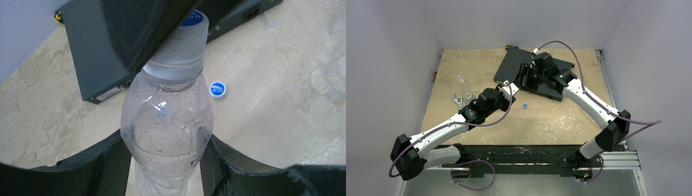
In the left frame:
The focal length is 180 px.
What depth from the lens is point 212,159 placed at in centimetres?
9.2

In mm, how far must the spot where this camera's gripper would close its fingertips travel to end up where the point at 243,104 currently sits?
209

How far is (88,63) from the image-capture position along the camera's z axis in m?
0.38

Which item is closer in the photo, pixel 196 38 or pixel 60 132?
pixel 196 38

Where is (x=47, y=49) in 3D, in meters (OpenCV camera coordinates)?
(-0.358, -0.136, 0.489)

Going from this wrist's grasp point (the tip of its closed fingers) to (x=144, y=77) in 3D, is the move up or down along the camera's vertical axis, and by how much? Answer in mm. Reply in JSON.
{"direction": "up", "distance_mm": 34}

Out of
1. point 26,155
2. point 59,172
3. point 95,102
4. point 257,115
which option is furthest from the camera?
point 26,155

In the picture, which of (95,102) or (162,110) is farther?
(95,102)

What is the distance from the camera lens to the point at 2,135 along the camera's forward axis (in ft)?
1.46

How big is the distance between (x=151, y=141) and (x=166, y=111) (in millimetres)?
21

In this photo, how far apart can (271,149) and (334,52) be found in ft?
0.65

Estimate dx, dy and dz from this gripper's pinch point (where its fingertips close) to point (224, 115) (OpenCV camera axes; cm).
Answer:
(9.6, 0.6, 16.7)

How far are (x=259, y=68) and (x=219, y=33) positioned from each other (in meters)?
0.10

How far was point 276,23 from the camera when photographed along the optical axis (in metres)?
0.34

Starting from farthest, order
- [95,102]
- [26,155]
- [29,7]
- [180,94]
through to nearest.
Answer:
[29,7] → [26,155] → [95,102] → [180,94]

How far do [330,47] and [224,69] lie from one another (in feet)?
0.59

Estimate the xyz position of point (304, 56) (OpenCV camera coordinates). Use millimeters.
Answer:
(227, -74, 306)

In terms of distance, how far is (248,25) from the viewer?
1.144 feet

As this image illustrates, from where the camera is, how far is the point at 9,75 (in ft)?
1.65

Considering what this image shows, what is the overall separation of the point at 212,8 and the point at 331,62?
1.030 feet

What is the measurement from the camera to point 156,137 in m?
0.09

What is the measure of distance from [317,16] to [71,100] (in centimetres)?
54.0

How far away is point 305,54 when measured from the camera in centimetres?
30.7

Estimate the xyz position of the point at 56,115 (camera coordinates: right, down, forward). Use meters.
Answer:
(-0.283, 0.040, 0.416)

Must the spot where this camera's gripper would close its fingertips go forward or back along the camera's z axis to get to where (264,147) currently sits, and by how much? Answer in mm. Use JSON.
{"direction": "forward", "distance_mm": 137}

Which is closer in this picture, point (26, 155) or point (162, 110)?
point (162, 110)

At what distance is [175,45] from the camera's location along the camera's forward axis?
0.219 feet
